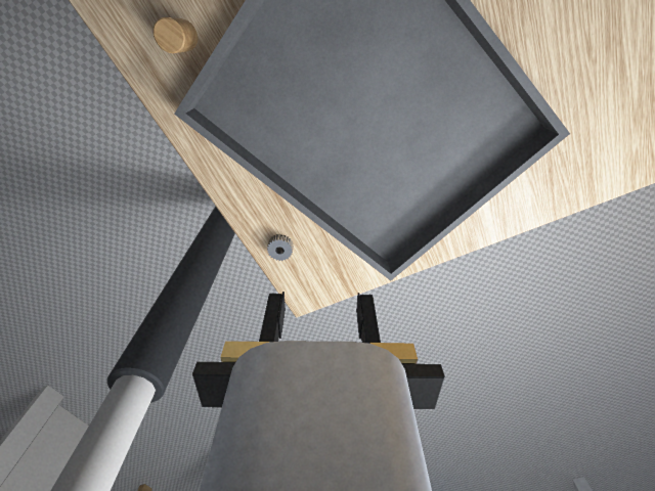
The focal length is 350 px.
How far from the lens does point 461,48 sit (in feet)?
1.101

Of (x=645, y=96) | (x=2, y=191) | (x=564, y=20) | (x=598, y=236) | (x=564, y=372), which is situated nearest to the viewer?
(x=564, y=20)

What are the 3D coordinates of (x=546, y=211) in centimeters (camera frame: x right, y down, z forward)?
(26.7, -4.2, 42.9)

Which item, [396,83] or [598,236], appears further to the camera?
[598,236]

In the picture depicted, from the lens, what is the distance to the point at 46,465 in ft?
5.721

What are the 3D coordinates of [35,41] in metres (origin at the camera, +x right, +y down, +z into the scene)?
(-0.850, -0.594, 1.021)

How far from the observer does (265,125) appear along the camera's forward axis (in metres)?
0.372

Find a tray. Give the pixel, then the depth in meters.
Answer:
[373,116], 0.367 meters

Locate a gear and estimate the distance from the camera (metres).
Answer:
[282, 243], 0.435 metres

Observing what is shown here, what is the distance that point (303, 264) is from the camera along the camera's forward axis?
46.8 centimetres

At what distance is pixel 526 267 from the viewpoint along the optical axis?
1.449 metres

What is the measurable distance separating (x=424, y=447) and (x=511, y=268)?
134.4cm

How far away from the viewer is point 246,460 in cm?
7.8

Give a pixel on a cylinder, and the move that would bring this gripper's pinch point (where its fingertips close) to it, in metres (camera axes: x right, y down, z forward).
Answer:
(175, 35), offset (-0.126, -0.205, 0.136)

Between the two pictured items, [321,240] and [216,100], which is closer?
[216,100]

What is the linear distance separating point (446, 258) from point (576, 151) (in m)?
0.186

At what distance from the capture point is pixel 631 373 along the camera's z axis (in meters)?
1.799

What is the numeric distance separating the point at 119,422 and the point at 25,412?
1761mm

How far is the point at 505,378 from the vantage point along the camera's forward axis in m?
1.815

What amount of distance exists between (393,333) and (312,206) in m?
1.356
